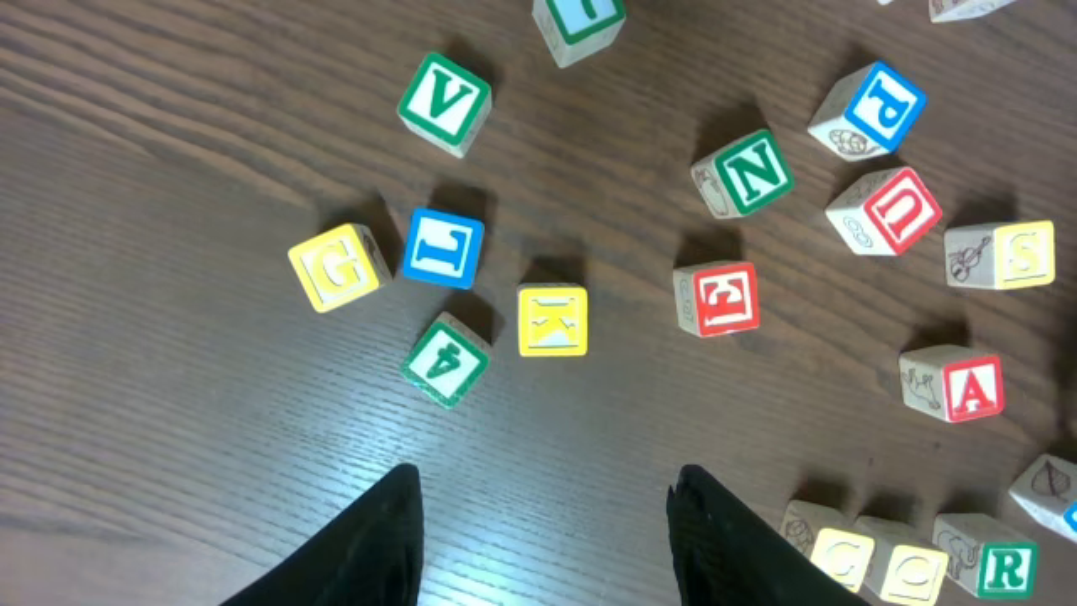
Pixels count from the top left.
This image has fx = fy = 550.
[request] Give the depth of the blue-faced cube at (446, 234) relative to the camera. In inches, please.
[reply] approx. 9.2 inches
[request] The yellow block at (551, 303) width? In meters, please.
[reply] approx. 0.030 meters
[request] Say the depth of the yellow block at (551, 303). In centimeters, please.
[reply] approx. 24.1 centimeters
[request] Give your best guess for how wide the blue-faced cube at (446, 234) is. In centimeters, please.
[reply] approx. 3.1 centimeters
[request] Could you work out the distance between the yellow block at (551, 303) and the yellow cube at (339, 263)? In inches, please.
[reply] approx. 3.6 inches
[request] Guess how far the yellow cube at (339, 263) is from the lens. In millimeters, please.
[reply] approx. 232 millimeters
